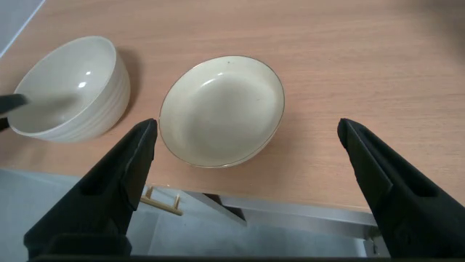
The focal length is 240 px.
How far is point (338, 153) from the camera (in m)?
0.245
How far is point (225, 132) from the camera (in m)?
0.295
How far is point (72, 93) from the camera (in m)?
0.376
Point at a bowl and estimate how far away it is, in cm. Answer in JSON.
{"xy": [221, 111], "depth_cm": 31.5}
